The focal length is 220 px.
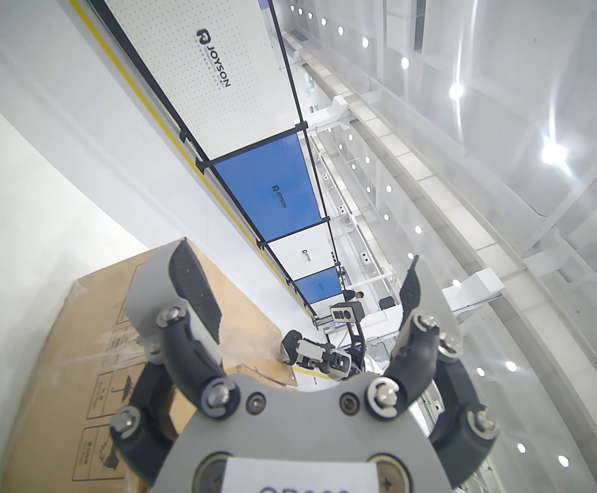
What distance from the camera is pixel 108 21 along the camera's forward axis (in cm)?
130.5

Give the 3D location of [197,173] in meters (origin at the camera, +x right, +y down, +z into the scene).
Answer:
(-1.025, -0.712, 2.140)

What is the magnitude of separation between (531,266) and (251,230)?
588.9 cm

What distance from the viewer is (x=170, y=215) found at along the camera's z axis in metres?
1.55

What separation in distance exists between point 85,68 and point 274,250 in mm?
2709

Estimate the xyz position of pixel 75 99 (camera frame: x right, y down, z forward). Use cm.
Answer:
(-115.8, -75.0, 103.2)

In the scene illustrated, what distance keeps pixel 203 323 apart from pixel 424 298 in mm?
91

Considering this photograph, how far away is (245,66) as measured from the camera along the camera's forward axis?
5.545 ft

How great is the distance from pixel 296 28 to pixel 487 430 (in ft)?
39.00

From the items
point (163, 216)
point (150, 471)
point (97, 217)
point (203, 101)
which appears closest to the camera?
point (150, 471)

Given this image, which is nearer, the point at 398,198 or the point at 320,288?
the point at 320,288

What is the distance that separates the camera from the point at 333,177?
8.48 meters

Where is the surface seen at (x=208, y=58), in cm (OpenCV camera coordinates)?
(-71.2, -142.2, 160.9)

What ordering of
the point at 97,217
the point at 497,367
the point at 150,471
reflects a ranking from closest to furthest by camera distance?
the point at 150,471, the point at 97,217, the point at 497,367

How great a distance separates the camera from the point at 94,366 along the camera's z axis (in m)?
0.17

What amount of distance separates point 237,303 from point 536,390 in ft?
23.67

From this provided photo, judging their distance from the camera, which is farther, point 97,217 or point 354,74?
point 354,74

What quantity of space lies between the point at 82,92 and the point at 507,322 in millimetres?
7549

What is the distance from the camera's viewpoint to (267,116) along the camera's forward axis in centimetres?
202.3

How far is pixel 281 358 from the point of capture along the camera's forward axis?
0.42m

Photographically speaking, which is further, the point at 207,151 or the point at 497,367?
the point at 497,367

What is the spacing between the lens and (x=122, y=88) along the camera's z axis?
1426 mm

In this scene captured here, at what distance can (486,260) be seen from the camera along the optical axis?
16.677 ft
